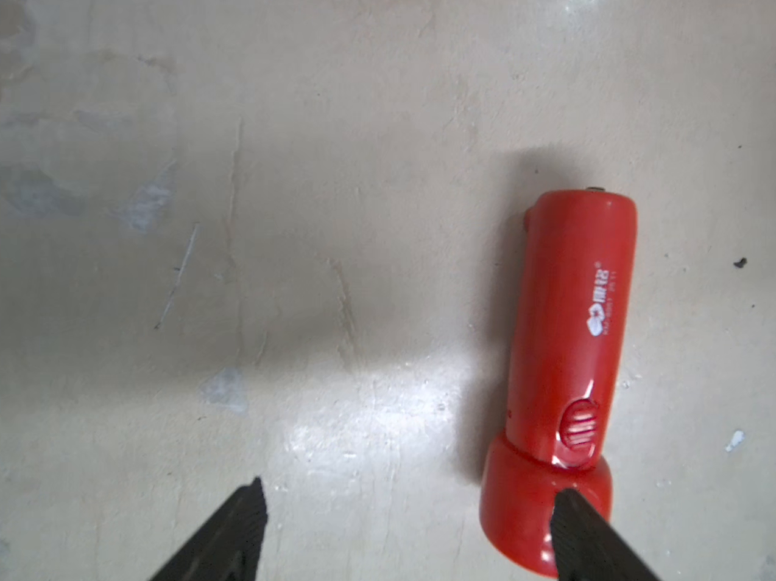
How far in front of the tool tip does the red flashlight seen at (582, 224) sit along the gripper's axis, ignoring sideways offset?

Roughly 6.5 centimetres ahead of the tips.

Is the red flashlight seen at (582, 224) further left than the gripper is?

no

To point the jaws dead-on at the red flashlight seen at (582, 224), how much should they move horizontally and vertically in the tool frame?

It's 5.5 centimetres right and 4.3 centimetres up in the gripper's frame.

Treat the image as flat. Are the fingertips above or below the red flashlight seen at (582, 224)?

In the image, the fingertips are below the red flashlight seen at (582, 224).

